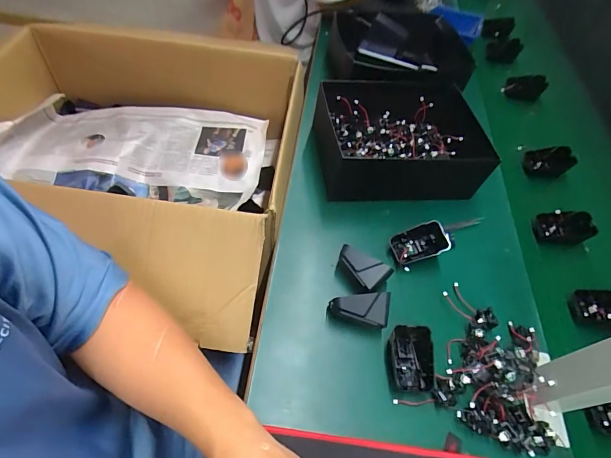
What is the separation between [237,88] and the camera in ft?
2.131

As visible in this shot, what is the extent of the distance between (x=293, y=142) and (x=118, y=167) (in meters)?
0.319

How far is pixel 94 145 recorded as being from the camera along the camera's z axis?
629 millimetres

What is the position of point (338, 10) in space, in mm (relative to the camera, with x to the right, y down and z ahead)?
(61, -413, 698)

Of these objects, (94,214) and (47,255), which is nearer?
(47,255)

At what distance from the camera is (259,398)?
0.394m

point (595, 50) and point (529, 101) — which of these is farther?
point (595, 50)

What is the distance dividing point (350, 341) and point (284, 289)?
0.104 metres

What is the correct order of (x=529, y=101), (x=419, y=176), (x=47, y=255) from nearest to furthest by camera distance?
(x=47, y=255)
(x=419, y=176)
(x=529, y=101)

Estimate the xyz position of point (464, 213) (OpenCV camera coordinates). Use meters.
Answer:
(0.234, -0.023, 0.566)

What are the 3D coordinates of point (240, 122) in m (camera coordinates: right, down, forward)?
(-0.129, -0.210, 0.713)

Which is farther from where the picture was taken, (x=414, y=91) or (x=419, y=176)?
(x=414, y=91)

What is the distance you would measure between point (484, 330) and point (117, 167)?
2.022 ft

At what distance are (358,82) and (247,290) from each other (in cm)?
36.6

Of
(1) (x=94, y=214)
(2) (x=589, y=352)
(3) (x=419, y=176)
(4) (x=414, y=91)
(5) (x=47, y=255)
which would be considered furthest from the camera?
(4) (x=414, y=91)

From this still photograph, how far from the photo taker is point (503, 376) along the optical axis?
0.400 meters

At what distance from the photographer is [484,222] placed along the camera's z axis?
56.3cm

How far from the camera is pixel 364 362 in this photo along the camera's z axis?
43.7 centimetres

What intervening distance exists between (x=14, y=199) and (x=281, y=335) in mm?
304

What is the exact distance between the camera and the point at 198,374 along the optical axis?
356 millimetres

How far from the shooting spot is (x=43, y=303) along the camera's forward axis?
295 mm

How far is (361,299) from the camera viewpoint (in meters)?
0.431

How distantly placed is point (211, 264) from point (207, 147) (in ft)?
1.037
